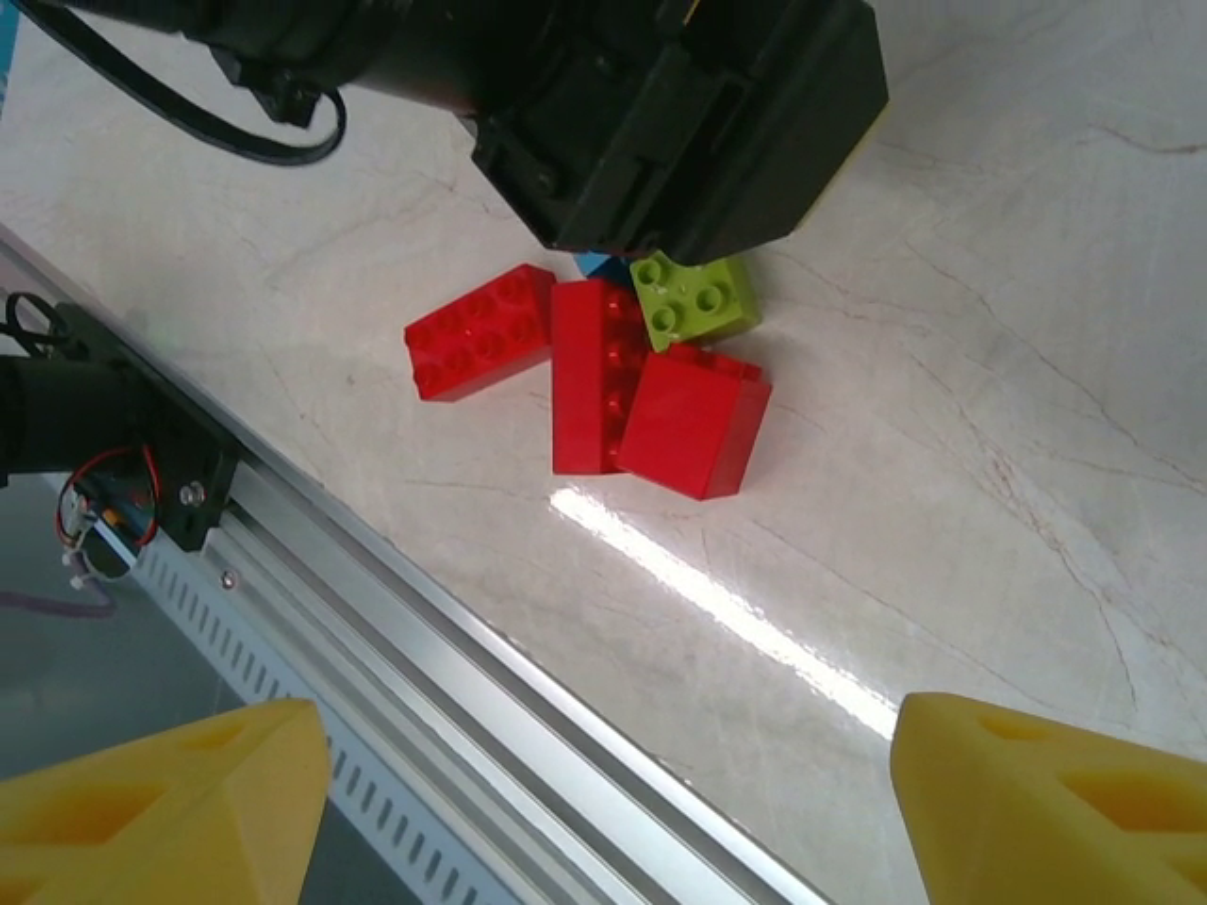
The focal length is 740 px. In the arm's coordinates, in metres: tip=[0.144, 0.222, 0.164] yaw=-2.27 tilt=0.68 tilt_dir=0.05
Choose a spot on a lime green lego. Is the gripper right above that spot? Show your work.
Lime green lego: pixel (689, 302)
Going straight down, the gripper lands at: (850, 575)
Error right in the image ≈ -0.044 m
Error up in the image ≈ 0.086 m
Image right, in the arm's axes = (cos(yaw), sin(yaw)) = (cos(-2.27), sin(-2.27)) = (-0.644, -0.765)
Image up, in the arm's axes = (-sin(yaw), cos(yaw)) = (0.765, -0.644)
Move = error right * image right + error up * image up = -0.044 * (-0.644, -0.765) + 0.086 * (0.765, -0.644) = (0.094, -0.022) m
Goal = tip + move = (0.144, 0.222) + (0.094, -0.022) = (0.238, 0.200) m
Length of the move = sqrt(0.094^2 + (-0.022)^2) = 0.097 m
Lined up (within 0.02 m)? 0.097 >= 0.02, so no
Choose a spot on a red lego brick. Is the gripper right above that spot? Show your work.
Red lego brick: pixel (487, 334)
Going straight down, the gripper lands at: (850, 575)
Error right in the image ≈ -0.123 m
Error up in the image ≈ 0.084 m
Image right, in the arm's axes = (cos(yaw), sin(yaw)) = (cos(-2.27), sin(-2.27)) = (-0.644, -0.765)
Image up, in the arm's axes = (-sin(yaw), cos(yaw)) = (0.765, -0.644)
Move = error right * image right + error up * image up = -0.123 * (-0.644, -0.765) + 0.084 * (0.765, -0.644) = (0.143, 0.040) m
Goal = tip + move = (0.144, 0.222) + (0.143, 0.040) = (0.287, 0.262) m
Length of the move = sqrt(0.143^2 + 0.040^2) = 0.148 m
Lined up (within 0.02 m)? 0.148 >= 0.02, so no
